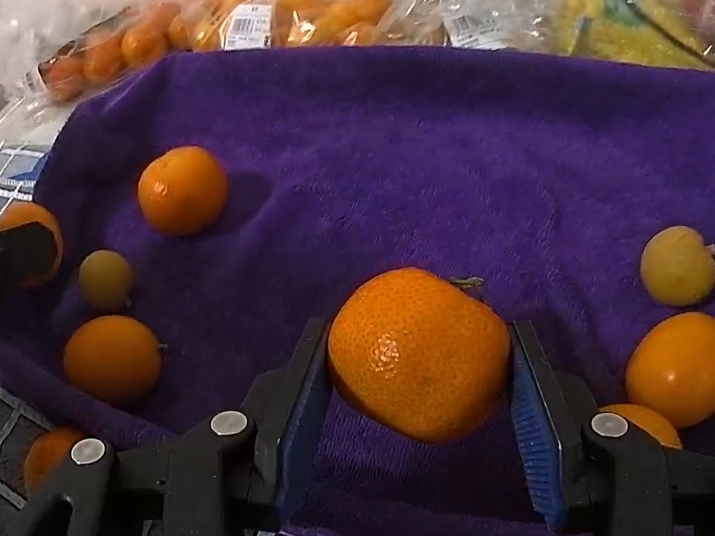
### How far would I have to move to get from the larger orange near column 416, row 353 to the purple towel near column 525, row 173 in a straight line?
Roughly 12.9 cm

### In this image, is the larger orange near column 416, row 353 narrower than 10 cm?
Yes

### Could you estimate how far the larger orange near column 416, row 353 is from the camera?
Roughly 9.7 cm

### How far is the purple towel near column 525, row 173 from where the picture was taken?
Roughly 20.8 cm

